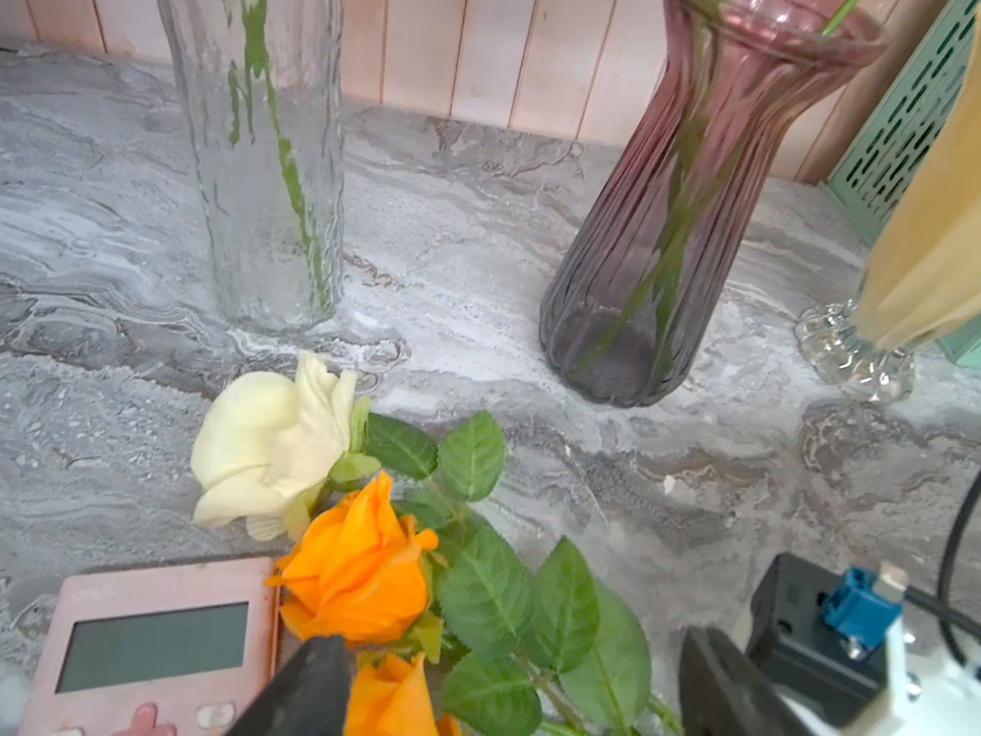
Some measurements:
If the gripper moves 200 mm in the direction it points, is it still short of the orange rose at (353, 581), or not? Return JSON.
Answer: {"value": false}
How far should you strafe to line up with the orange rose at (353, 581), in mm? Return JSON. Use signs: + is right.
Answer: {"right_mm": -55}
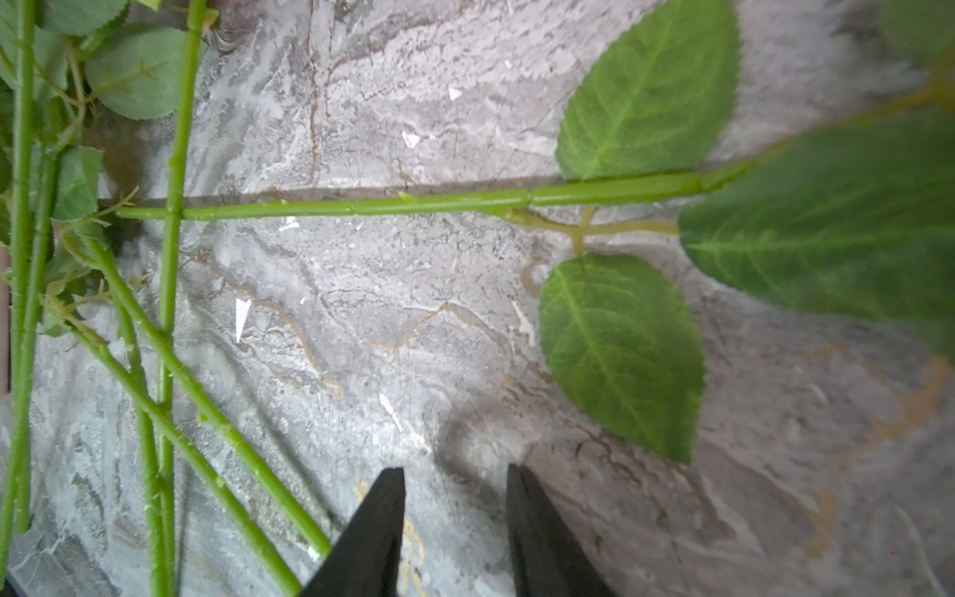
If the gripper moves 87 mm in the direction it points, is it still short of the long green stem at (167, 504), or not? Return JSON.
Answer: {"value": false}
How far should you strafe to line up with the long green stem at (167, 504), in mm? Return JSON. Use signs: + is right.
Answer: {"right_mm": -138}
